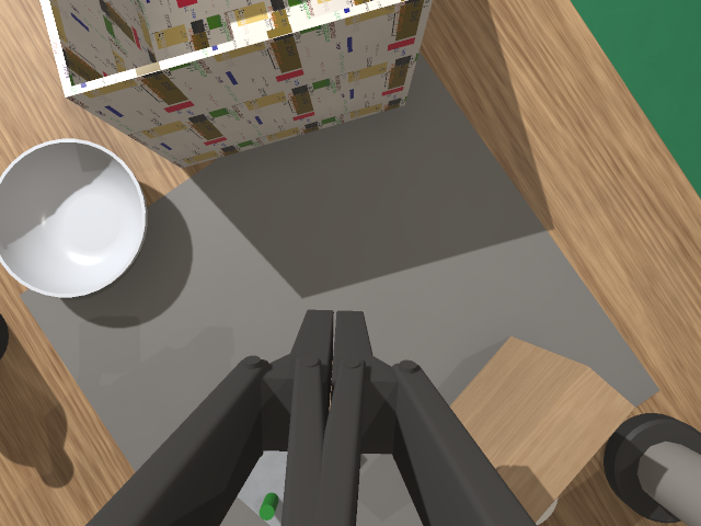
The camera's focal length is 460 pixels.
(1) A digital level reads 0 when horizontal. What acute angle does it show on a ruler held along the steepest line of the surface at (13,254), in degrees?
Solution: 67 degrees
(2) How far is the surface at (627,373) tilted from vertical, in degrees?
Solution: 90 degrees
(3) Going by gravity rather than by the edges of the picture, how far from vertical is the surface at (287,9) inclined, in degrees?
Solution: 90 degrees
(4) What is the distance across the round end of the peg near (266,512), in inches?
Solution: 0.5in
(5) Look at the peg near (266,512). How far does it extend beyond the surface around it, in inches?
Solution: 0.9in
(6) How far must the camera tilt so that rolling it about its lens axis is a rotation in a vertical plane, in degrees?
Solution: 88 degrees
